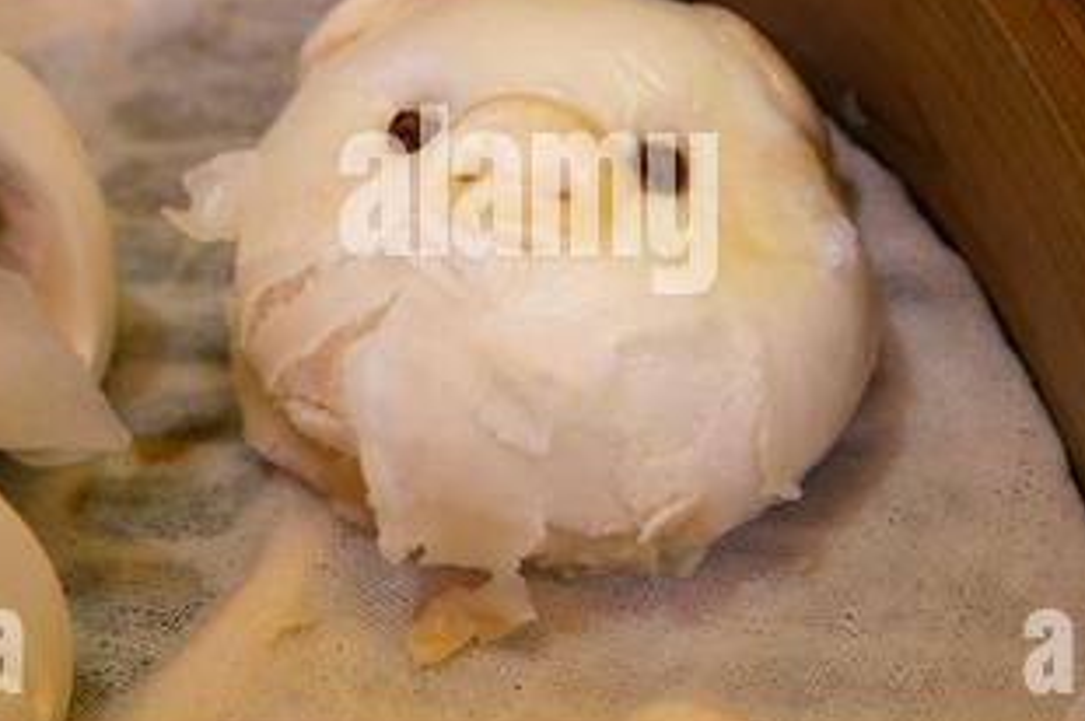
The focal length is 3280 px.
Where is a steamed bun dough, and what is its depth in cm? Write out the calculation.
Position in the image: (544, 334)
Edge pixels: (208, 166), (852, 411)
Apparent span = √((852 − 208)² + (411 − 166)²) = 689 px
Actual span ≈ 6.8 cm
Distance = focal length × actual span / apparent span = 3280 × 6.8 / 689 = 32.4 cm
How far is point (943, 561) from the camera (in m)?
0.331
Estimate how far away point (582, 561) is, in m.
0.326
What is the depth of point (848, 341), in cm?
33.0
